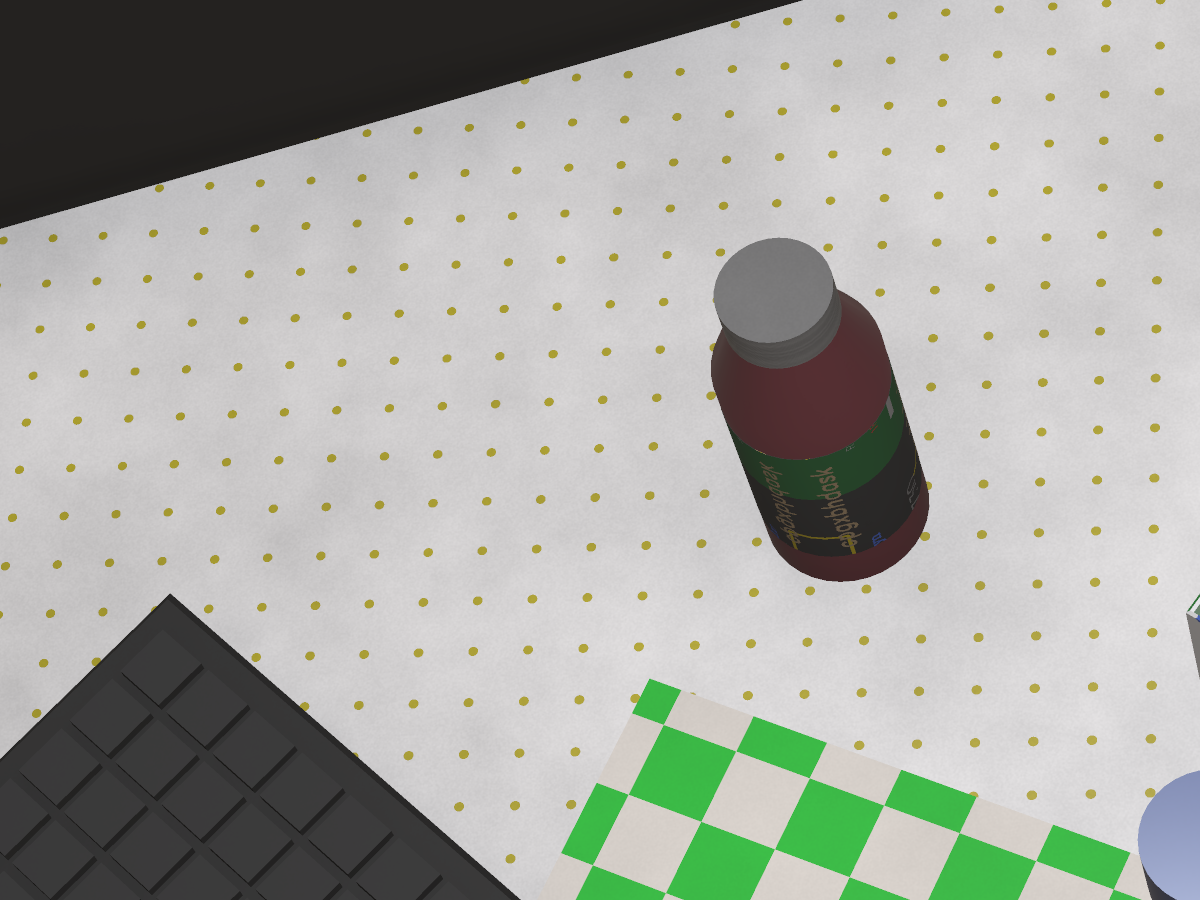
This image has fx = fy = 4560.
Guess how far the bottle at pixel (815,414) is from the lens. Use feet.

roughly 4 feet

Give an estimate of the distance between the spot at (1166,819) and the spot at (476,797). Use feet.

roughly 1 foot

Say the depth of the spot at (28,182). Use feet.

roughly 4 feet

